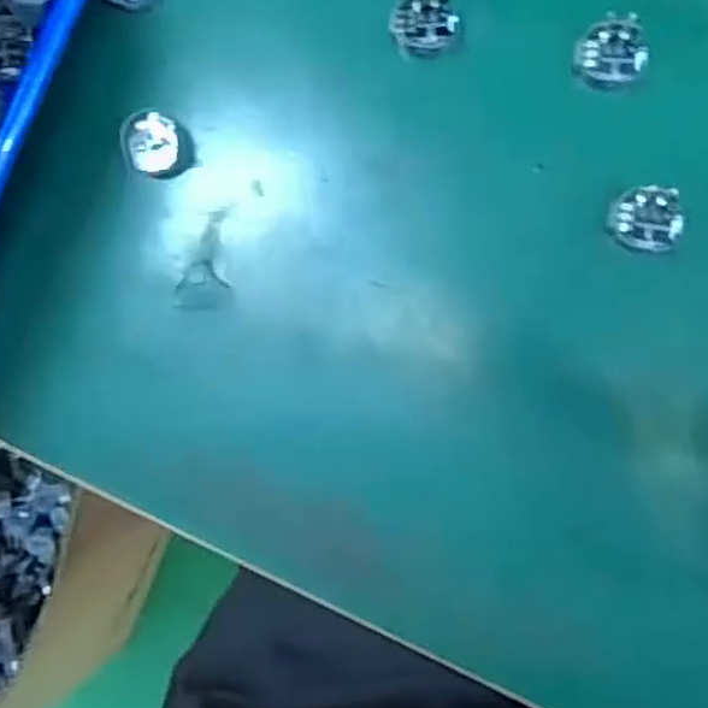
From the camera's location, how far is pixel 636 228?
331 millimetres

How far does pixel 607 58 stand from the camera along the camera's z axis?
330 millimetres

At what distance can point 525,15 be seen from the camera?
0.343m

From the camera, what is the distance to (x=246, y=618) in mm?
483

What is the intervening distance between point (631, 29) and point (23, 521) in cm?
73.3

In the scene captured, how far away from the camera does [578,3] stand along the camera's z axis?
13.29 inches

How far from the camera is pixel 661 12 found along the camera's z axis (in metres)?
0.335

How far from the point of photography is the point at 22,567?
0.884 metres

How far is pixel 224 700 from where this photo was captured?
47.9 cm

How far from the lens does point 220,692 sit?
48.0cm

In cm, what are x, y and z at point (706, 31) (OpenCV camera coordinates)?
(14.5, -13.3, 33.5)

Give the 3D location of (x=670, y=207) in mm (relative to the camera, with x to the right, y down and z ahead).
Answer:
(125, -59, 328)

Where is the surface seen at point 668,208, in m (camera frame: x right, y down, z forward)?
(0.125, -0.058, 0.329)
